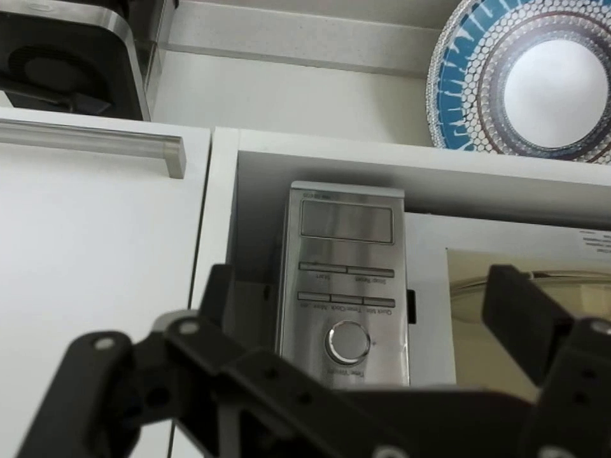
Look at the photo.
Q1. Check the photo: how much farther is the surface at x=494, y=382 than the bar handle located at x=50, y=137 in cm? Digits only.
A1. 6.0

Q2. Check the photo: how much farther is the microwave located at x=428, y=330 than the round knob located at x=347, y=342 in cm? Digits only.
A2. 4.7

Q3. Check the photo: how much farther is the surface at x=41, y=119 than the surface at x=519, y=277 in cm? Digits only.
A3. 16.3

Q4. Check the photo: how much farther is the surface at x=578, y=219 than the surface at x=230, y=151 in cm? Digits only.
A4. 8.8

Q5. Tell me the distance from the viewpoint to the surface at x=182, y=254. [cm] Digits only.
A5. 31.3

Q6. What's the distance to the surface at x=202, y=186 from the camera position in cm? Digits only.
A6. 33.3

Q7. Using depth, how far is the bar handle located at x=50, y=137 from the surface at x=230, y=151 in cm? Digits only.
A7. 12.1

